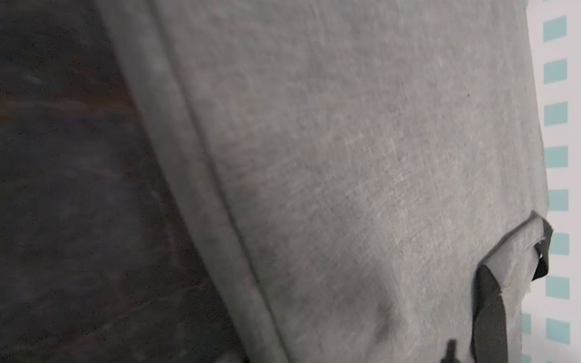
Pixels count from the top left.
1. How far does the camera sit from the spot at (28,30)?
About 8.2 centimetres from the camera.
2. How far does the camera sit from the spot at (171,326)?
About 9.6 centimetres from the camera.
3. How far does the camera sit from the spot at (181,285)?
About 9.8 centimetres from the camera.
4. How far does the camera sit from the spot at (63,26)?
About 8.5 centimetres from the camera.
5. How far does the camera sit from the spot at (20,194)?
About 7.9 centimetres from the camera.
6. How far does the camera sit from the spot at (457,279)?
About 15.4 centimetres from the camera.
